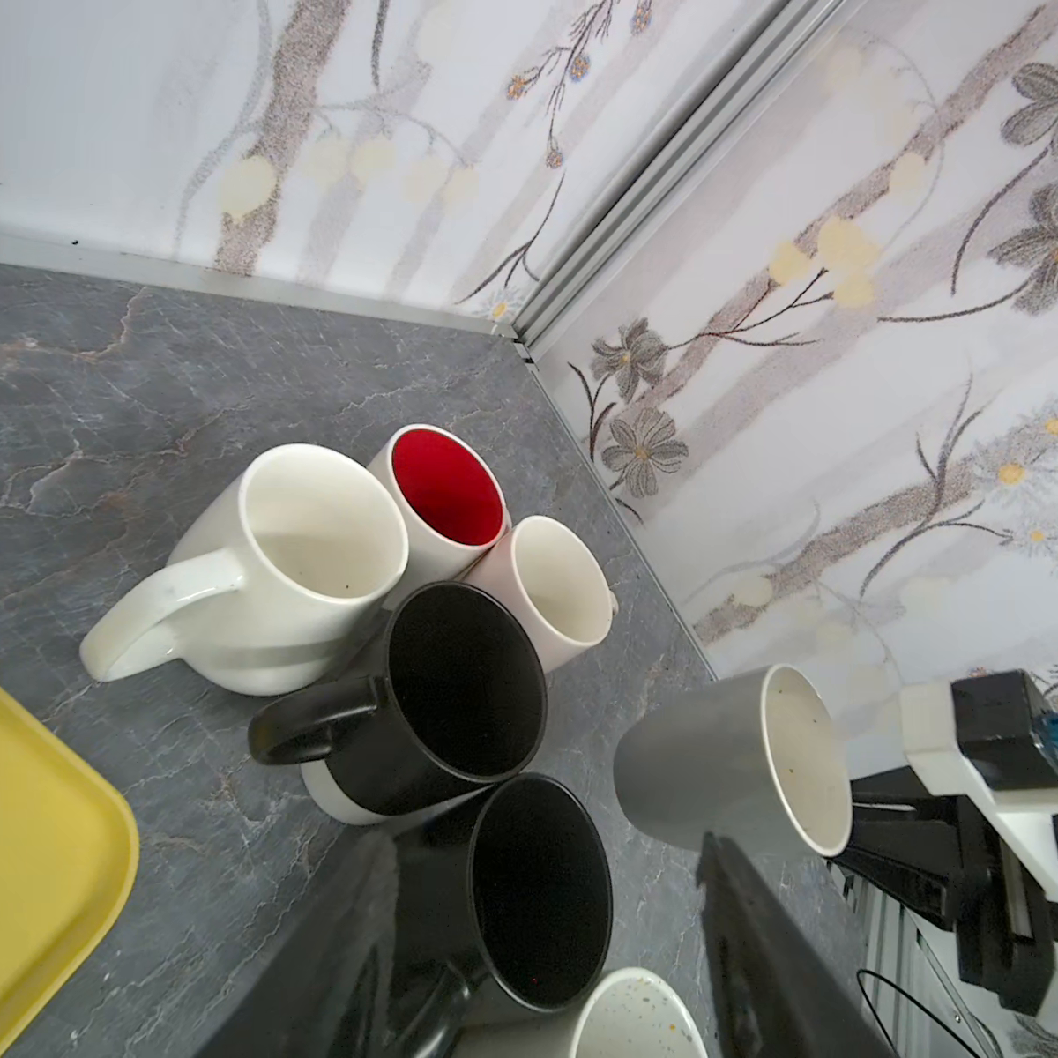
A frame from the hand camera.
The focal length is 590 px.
Quick check: is the black mug at [350, 721] more than 4 cm wide?
1. Yes
2. No
1. Yes
What camera-frame translation would place the white mug at [285, 585] exactly where the black mug at [350, 721] is (left/right, up/down, forward/back)?
1. right 2.7 cm, then down 5.1 cm, then back 0.1 cm
2. left 2.7 cm, then up 5.1 cm, then back 0.1 cm
3. left 2.7 cm, then down 5.1 cm, then back 0.1 cm
4. right 2.7 cm, then up 5.1 cm, then back 0.1 cm
1. right 2.7 cm, then down 5.1 cm, then back 0.1 cm
